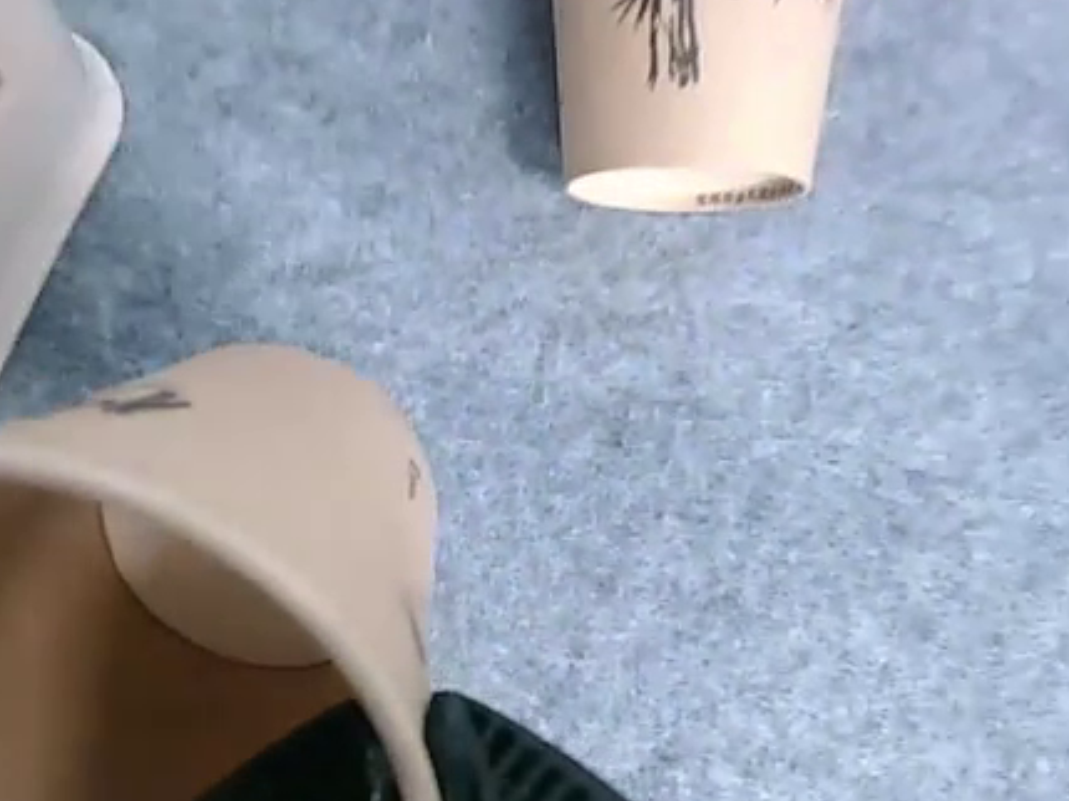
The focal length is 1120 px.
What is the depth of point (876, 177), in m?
0.279
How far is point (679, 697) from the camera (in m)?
0.273
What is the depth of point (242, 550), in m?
0.099
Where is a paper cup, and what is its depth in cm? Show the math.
Position in the image: (694, 8)
Opposite edges: (558, 57), (831, 57)
Size in the image = 831 - 558 = 273 px
Physical size ≈ 5.6 cm
Depth = focal length · physical size / size in the image = 1120 · 5.6 / 273 = 23.0 cm
